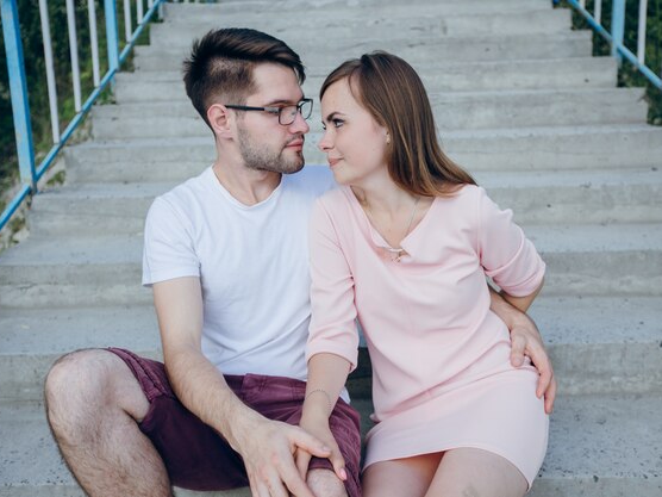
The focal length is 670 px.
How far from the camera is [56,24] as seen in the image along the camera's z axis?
4216mm

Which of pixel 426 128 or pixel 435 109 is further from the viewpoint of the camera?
pixel 435 109

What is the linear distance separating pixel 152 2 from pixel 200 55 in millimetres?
2567

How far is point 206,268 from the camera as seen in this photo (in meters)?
1.74

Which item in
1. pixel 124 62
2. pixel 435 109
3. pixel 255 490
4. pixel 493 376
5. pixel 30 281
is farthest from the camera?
pixel 124 62

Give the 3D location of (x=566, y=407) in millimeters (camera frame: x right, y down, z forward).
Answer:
(722, 486, 2048)

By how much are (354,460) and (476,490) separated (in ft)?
0.95

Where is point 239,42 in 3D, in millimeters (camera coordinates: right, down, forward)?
(-252, -569, 1849)

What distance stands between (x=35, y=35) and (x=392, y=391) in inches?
140

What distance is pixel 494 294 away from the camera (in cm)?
182

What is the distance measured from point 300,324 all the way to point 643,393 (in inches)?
44.7

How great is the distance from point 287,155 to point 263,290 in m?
0.37

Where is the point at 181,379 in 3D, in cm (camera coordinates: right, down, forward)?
(-34, 30, 154)

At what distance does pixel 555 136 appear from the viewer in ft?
9.66

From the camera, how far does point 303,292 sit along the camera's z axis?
179cm

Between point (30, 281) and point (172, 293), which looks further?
point (30, 281)

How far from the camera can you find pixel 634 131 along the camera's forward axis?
9.64 ft

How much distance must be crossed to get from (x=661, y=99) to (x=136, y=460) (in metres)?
3.10

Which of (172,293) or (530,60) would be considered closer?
(172,293)

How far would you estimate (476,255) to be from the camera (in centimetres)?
166

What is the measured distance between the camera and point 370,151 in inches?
63.6

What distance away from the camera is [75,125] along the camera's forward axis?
3.22 meters

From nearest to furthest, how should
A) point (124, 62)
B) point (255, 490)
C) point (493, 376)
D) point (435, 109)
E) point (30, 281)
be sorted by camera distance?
point (255, 490) → point (493, 376) → point (30, 281) → point (435, 109) → point (124, 62)
